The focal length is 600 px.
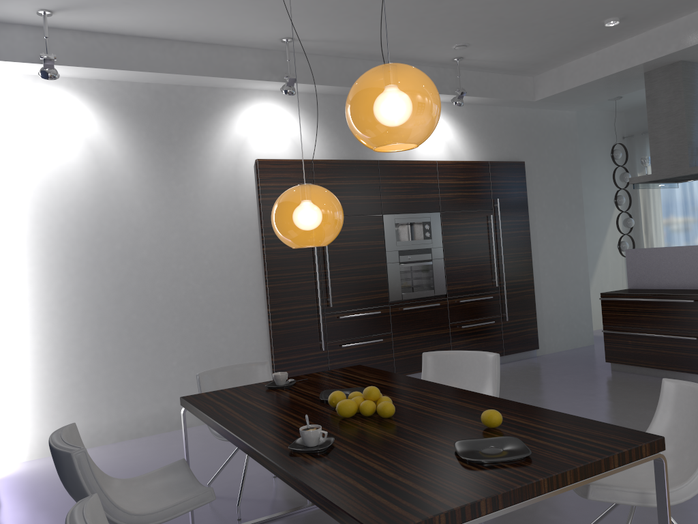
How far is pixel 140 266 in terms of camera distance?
5453 mm

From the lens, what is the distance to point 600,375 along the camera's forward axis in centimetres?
641

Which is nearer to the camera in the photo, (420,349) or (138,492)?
(138,492)

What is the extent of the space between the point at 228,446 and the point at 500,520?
249cm

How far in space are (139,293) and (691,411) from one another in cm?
443

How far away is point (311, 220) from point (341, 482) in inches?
51.9

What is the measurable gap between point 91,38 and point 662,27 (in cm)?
535

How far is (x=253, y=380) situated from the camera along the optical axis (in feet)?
13.4

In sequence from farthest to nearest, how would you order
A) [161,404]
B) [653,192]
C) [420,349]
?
[653,192]
[420,349]
[161,404]

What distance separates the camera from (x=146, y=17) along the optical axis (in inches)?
190

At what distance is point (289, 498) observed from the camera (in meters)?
3.75

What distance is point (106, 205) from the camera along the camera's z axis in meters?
5.33

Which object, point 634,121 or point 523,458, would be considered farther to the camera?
point 634,121

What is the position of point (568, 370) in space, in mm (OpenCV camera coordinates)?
(2460, 1217, 6765)

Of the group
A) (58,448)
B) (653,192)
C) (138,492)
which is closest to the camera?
(58,448)

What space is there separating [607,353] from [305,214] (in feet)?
16.4

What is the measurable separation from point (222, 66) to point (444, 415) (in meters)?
4.23

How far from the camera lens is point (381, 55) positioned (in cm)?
622

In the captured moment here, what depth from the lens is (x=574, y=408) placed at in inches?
207

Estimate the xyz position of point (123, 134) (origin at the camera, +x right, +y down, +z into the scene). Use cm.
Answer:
(-203, -114, 542)

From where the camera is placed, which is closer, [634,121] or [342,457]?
[342,457]

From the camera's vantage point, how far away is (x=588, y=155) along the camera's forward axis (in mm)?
9634

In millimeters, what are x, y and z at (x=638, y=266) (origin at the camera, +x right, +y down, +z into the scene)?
(3214, 49, 6715)
